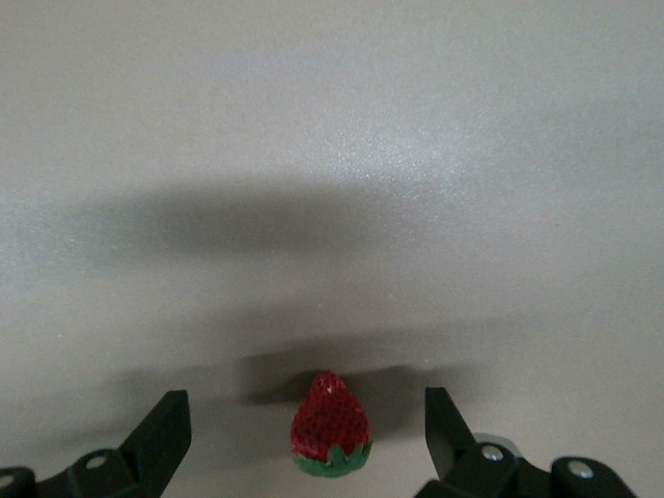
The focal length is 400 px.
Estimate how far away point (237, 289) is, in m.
0.159
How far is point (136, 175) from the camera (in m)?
0.152
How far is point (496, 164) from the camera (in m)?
0.156
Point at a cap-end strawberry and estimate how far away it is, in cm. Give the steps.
Location: (339, 464)
Edge pixels: (304, 470), (369, 451)
Size in the image = √((369 − 304)² + (470 − 451)²) = 68 px
Physical size ≈ 2.5 cm
Depth = focal length × physical size / size in the image = 400 × 2.5 / 68 = 14.7 cm
